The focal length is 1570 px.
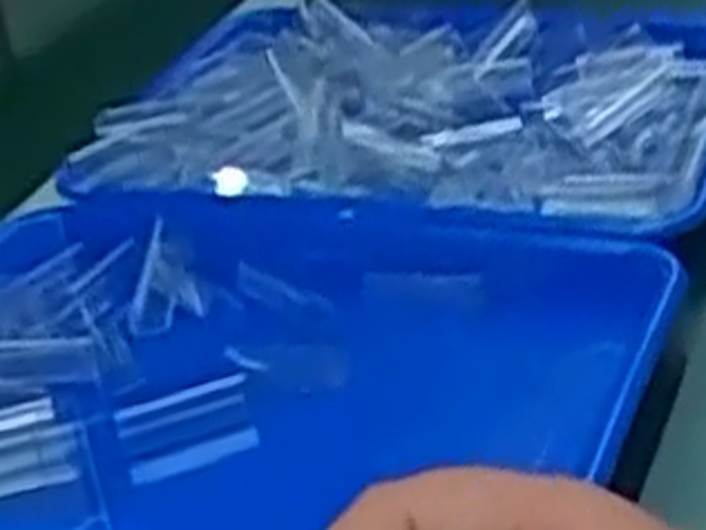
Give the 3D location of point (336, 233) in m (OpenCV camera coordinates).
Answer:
(-0.008, -0.014, 0.733)

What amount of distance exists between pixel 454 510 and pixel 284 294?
0.390 meters

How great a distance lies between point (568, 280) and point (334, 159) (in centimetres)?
16.0

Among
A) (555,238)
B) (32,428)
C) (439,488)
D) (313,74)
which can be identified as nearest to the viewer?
(439,488)

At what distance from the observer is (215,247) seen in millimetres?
734

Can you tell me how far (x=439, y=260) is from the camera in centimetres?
68.8

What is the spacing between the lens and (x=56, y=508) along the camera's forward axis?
0.576 m

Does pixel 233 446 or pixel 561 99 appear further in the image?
pixel 561 99

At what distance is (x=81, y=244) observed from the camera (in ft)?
2.436

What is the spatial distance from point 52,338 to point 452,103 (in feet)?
0.799

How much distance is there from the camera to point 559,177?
0.725m

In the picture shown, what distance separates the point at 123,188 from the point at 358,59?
15.3 cm

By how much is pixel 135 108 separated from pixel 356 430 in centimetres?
23.6

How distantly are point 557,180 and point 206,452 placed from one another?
0.208m

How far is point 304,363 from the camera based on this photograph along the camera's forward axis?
2.139ft

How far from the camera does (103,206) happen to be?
76.0 centimetres

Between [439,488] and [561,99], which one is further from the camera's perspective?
[561,99]

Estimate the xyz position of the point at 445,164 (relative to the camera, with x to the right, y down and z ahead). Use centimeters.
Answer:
(4.5, -4.8, 76.0)

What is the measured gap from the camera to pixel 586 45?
2.718 feet

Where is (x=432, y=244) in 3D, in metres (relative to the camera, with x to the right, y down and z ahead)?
(0.035, -0.009, 0.696)

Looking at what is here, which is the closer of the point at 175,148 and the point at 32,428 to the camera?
the point at 32,428

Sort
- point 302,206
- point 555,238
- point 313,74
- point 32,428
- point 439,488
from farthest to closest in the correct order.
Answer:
point 313,74 > point 302,206 > point 555,238 > point 32,428 > point 439,488

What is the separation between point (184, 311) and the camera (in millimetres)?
713
